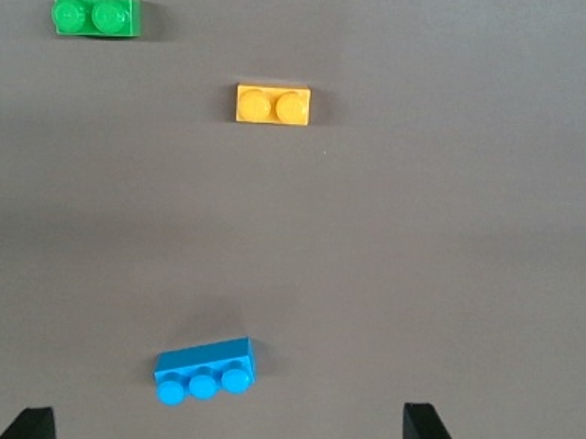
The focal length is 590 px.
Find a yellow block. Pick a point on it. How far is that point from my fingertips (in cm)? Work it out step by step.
Where the fingertips would meet: pixel (232, 416), depth ~ 16.4 cm
Yellow block: pixel (267, 105), depth ~ 50.5 cm
Forward = object depth - fingertip depth = 50.5 - 16.4 = 34.1 cm
Right of the fingertips ~ 0.8 cm
Down from the fingertips ~ -13.9 cm
Distance = sqrt(forward**2 + right**2 + down**2) = sqrt(34.1**2 + 0.8**2 + (-13.9)**2) = 36.8 cm
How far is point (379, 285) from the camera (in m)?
0.59
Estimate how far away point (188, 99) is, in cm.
53.6
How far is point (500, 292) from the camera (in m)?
0.59
